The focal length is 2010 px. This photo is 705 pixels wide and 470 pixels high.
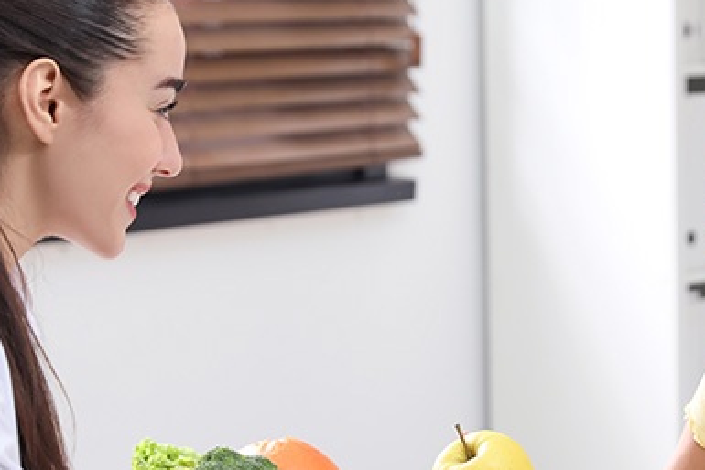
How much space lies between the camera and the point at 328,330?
329 centimetres

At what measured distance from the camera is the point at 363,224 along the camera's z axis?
334 cm

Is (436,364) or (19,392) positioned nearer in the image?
(19,392)

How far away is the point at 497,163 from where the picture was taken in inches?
139

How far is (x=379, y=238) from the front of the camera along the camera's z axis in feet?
11.1

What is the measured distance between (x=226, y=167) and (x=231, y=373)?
1.06ft

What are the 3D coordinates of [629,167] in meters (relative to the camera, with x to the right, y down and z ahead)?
(0.46, -0.11, 3.33)

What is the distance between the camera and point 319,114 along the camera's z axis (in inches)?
127

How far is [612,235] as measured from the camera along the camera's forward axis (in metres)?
3.37

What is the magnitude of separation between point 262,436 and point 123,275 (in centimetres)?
41

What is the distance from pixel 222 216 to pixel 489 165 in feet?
2.16

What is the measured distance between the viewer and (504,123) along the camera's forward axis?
3510 millimetres

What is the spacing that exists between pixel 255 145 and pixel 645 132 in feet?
2.15

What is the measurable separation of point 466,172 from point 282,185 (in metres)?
0.43

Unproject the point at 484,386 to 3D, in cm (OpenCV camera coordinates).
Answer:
(24, 27, 361)

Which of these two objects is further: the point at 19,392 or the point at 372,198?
the point at 372,198

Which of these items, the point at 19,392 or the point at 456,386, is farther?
the point at 456,386

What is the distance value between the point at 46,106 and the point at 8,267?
11 centimetres

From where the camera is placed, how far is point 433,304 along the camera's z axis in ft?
11.4

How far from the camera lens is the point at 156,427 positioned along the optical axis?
3.02 meters

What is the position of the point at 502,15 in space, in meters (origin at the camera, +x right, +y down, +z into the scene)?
(0.26, -0.38, 3.50)
